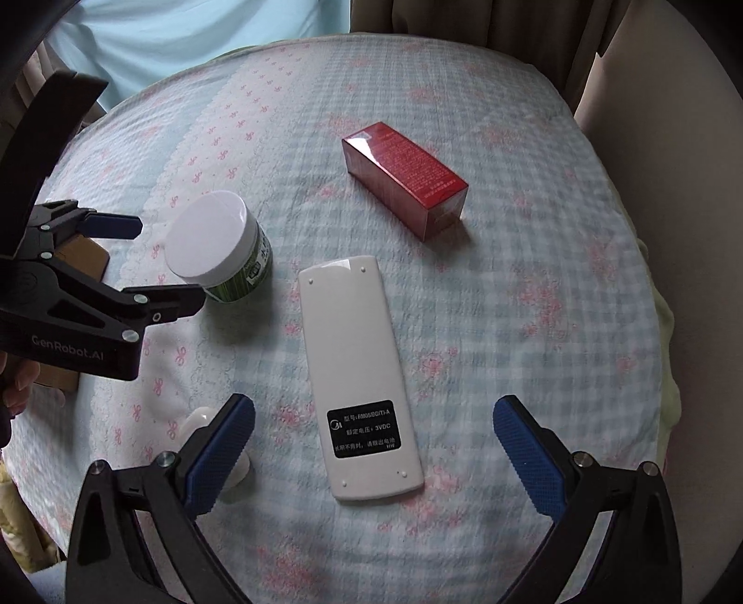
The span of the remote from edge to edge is 5.7 cm.
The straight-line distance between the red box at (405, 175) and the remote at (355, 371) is 13.8 cm.
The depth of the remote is 17.1 cm.
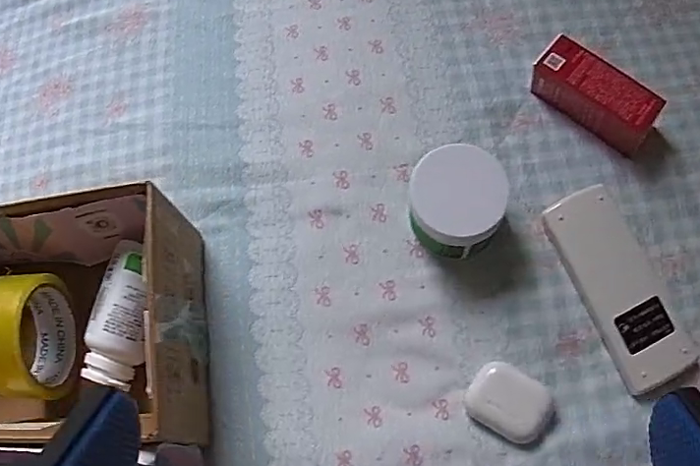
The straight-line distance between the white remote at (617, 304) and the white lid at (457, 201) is 14.0 cm.
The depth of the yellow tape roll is 38.2 cm.
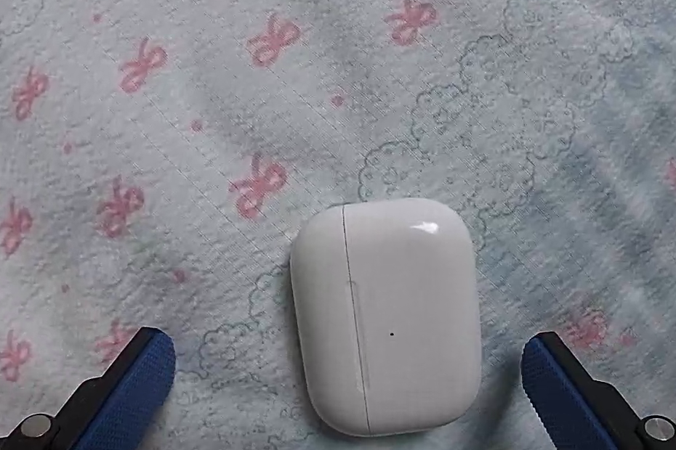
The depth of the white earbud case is 9.7 cm.
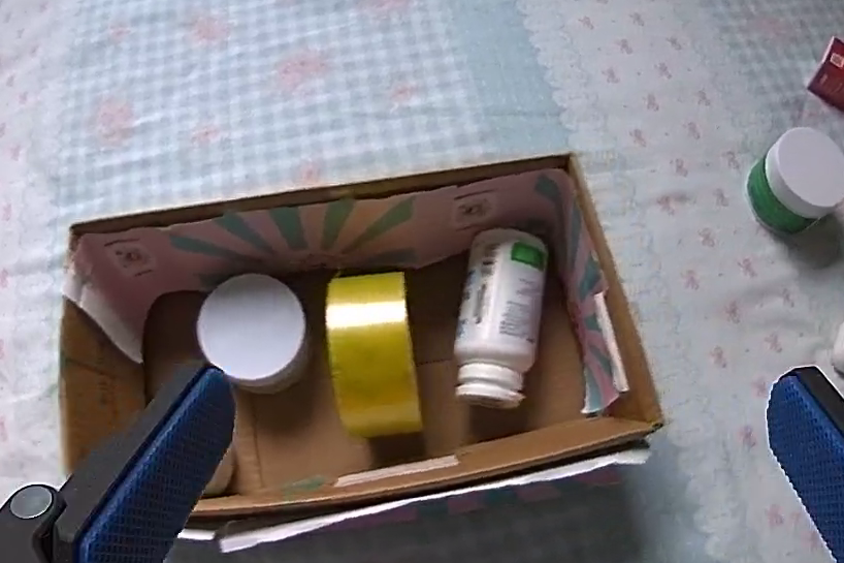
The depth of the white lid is 44.1 cm.
